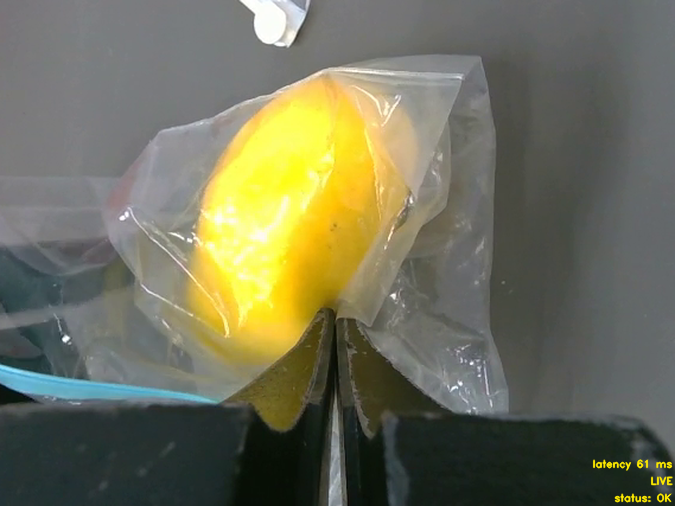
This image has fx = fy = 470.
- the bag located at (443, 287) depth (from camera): 15.7 centimeters
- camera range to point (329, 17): 17.5 centimeters
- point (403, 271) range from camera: 16.1 centimeters
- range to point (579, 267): 14.0 centimeters
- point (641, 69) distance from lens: 12.6 centimeters
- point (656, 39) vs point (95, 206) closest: point (656, 39)
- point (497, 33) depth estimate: 14.4 centimeters
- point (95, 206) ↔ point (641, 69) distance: 26.4 centimeters
